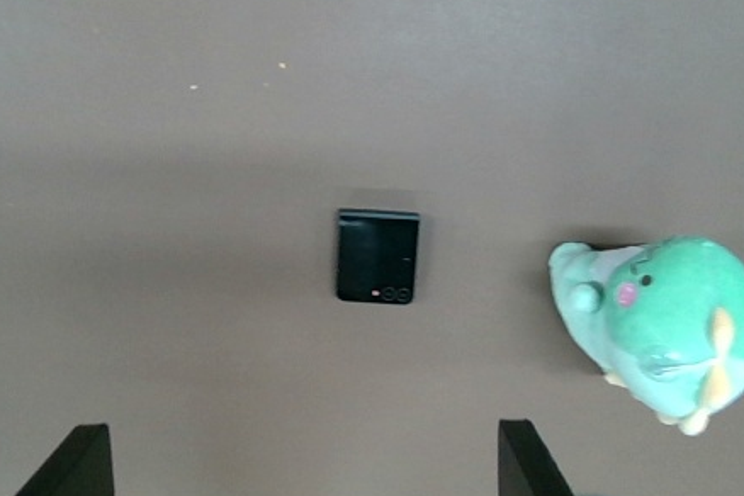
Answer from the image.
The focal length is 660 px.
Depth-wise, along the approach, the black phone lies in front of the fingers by 16 inches.
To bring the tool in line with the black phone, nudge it right.
